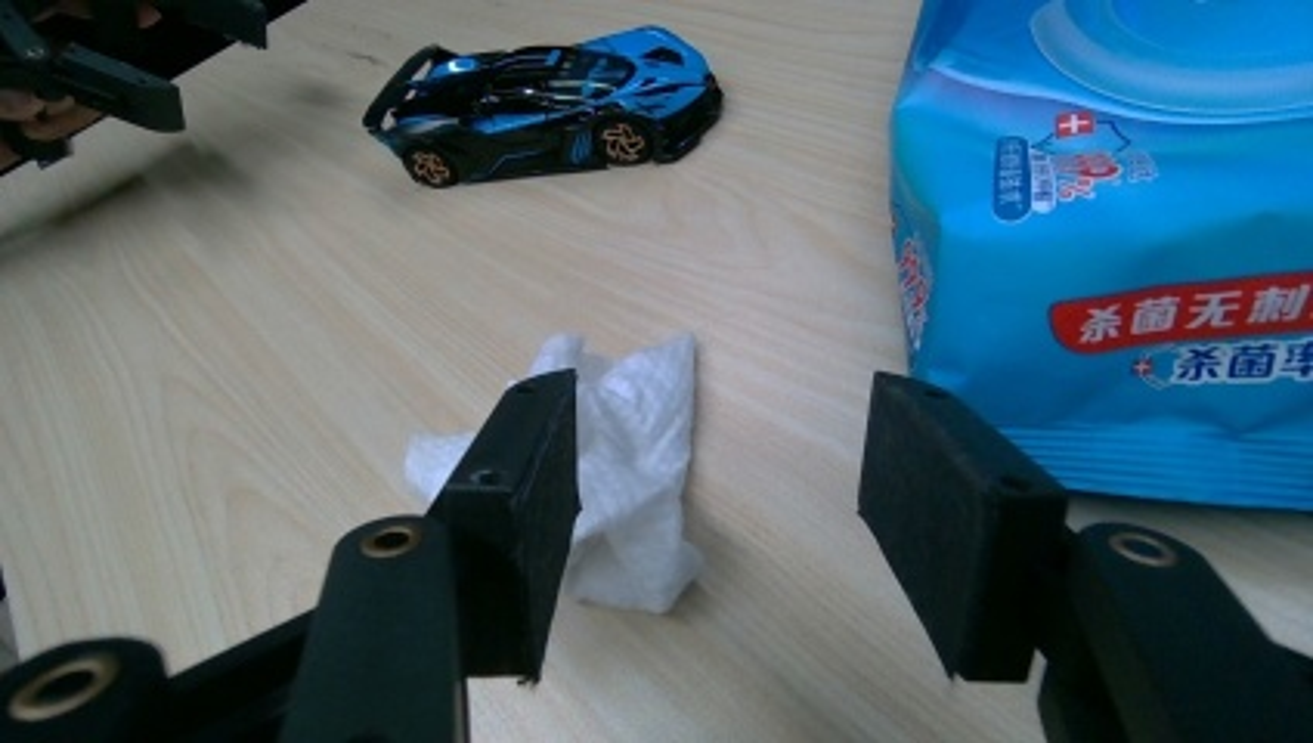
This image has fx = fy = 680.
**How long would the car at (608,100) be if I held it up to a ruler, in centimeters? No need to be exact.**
15 centimeters

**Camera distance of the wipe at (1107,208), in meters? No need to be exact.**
0.11 meters

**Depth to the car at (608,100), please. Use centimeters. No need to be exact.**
26 centimeters

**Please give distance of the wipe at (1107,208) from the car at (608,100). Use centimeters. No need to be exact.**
19 centimeters

